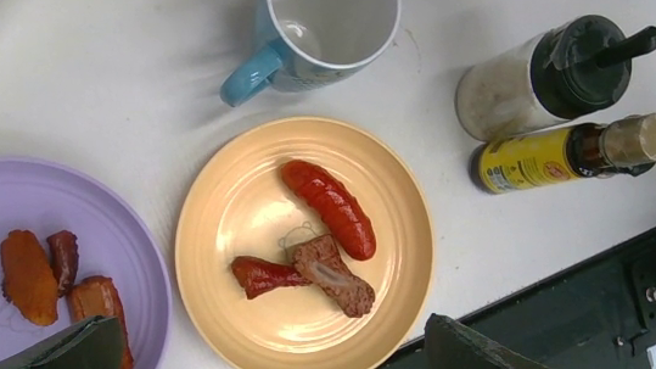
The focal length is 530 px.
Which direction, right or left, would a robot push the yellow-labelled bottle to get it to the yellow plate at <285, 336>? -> Left.
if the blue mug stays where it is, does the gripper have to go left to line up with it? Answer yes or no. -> No.
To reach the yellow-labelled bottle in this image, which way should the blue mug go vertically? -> Down.
